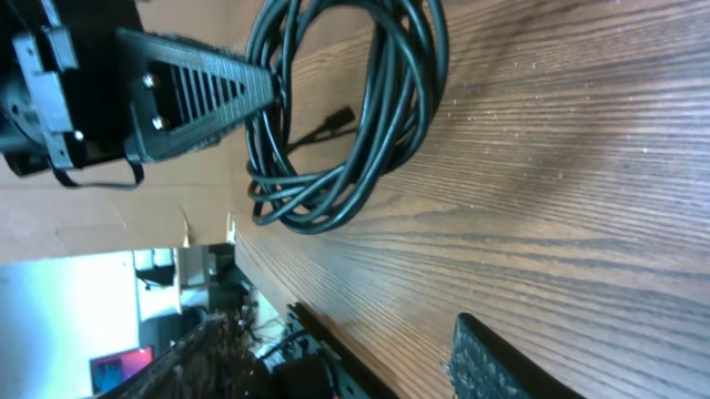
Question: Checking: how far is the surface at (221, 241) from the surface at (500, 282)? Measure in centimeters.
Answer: 78.9 cm

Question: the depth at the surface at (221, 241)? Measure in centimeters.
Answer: 90.6 cm

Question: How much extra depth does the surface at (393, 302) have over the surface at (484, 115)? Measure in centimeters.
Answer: 10.4 cm

